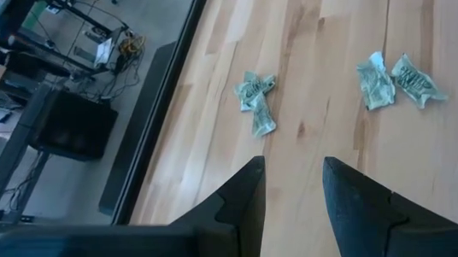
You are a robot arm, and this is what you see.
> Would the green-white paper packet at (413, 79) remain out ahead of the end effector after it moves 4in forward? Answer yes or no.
yes
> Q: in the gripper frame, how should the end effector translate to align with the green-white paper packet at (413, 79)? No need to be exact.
5in right, then 0in up
